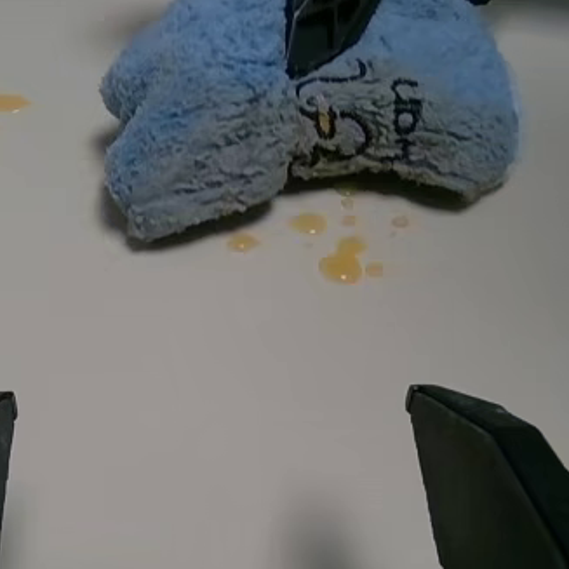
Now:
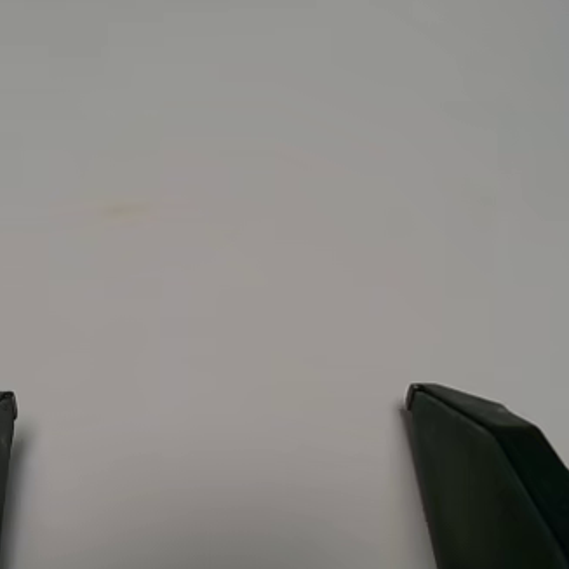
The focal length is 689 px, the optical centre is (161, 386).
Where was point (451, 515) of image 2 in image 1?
on the gripper
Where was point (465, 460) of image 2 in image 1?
on the gripper
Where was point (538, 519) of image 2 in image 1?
on the gripper
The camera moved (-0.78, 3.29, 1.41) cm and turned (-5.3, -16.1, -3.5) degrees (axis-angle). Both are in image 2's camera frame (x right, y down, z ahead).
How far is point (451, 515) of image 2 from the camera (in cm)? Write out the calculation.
Match in image 1: it moves with the camera, so can't triangulate
Depth by eye ≈ 11.1 cm
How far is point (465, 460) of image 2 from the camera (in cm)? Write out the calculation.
Match in image 1: it moves with the camera, so can't triangulate
Depth by eye ≈ 10.4 cm
